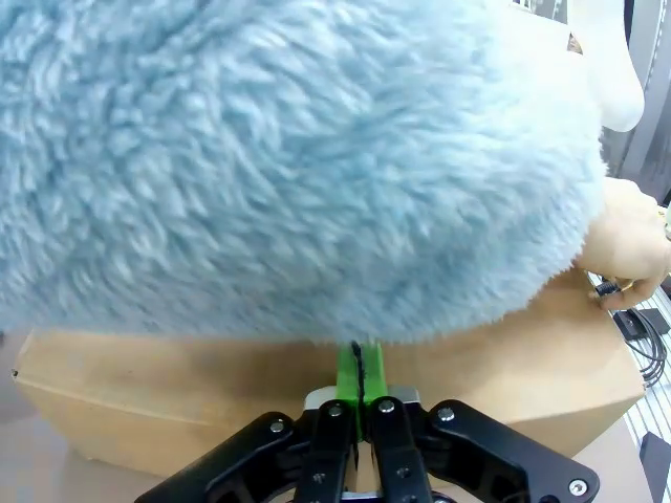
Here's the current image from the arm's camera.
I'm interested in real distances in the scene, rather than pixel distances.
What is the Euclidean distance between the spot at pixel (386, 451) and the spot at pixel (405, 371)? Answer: 9.4 centimetres
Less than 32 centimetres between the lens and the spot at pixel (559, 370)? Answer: yes
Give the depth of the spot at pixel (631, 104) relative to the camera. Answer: 44.3 centimetres
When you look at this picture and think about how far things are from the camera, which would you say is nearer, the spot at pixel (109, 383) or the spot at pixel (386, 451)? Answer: the spot at pixel (386, 451)
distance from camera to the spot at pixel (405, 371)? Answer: 17.3 centimetres
